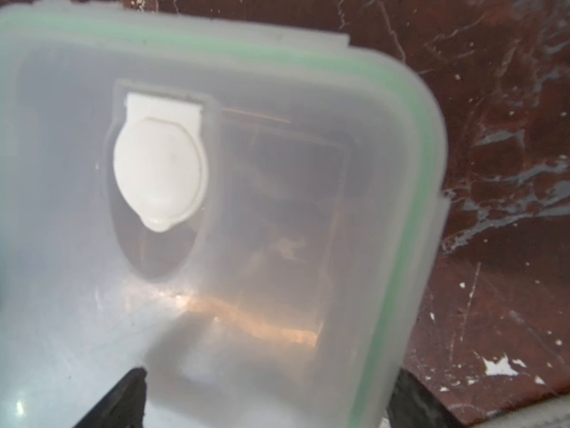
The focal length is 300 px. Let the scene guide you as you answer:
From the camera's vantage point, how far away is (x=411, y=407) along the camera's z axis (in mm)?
82

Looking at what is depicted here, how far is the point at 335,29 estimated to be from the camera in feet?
0.441

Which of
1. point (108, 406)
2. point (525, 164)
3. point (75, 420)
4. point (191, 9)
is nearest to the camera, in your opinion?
point (108, 406)

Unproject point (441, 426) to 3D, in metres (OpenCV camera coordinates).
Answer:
(0.036, 0.046, 0.072)

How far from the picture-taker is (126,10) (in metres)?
0.159

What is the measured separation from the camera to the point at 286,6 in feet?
0.453

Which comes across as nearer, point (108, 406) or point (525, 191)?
point (108, 406)

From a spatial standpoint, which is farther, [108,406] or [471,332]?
[471,332]

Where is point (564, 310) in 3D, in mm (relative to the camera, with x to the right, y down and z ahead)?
(113, 37, 130)

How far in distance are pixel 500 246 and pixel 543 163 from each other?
34 mm

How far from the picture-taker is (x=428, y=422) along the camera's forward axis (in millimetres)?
75

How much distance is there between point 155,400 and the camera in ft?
0.617

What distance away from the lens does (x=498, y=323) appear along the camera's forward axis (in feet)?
0.450

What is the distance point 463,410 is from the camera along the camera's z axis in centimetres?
14.7

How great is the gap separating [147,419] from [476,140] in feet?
0.781

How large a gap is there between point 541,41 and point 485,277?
8.8 centimetres

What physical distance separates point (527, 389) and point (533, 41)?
0.134 m

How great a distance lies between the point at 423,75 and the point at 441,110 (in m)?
0.015

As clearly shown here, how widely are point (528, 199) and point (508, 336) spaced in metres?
0.056

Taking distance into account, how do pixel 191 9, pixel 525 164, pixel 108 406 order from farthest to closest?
pixel 191 9
pixel 525 164
pixel 108 406

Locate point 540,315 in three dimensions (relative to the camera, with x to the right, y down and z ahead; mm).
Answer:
(106, 39, 133)

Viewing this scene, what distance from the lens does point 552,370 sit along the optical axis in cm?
13.5

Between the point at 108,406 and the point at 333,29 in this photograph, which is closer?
the point at 108,406
